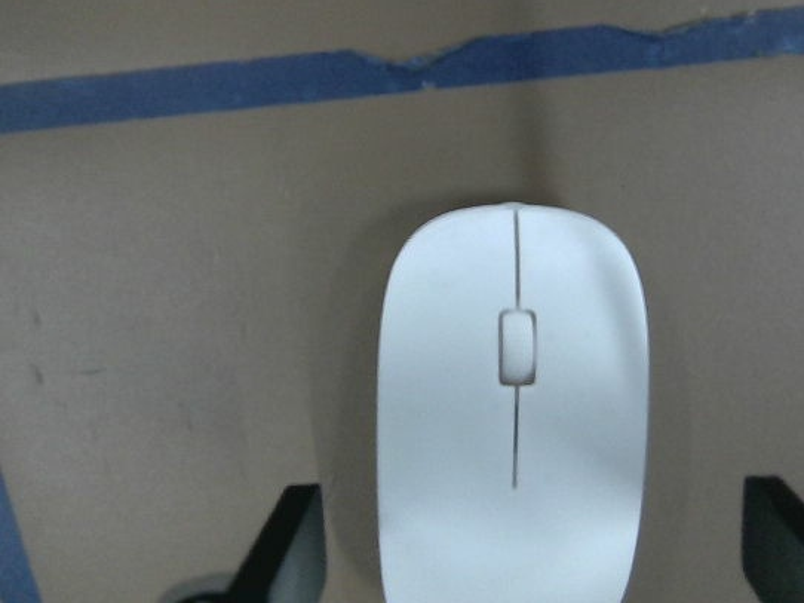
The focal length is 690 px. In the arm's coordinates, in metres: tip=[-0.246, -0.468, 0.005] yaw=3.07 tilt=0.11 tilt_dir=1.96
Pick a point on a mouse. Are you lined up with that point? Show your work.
Mouse: at (512, 395)
Spot straight below the gripper: (528, 495)
Error right in the image ≈ -0.004 m
Error up in the image ≈ 0.029 m
Image right, in the arm's axes = (cos(yaw), sin(yaw)) = (cos(3.07), sin(3.07)) = (-0.997, 0.072)
Image up, in the arm's axes = (-sin(yaw), cos(yaw)) = (-0.072, -0.997)
Move = error right × image right + error up × image up = -0.004 × (-0.997, 0.072) + 0.029 × (-0.072, -0.997) = (0.002, -0.029) m
Goal = tip + move = (-0.246, -0.468) + (0.002, -0.029) = (-0.244, -0.497) m
Distance to move = √(0.002² + (-0.029)²) = 0.029 m
Lined up (within 0.02 m)? 0.029 ≥ 0.02, so no
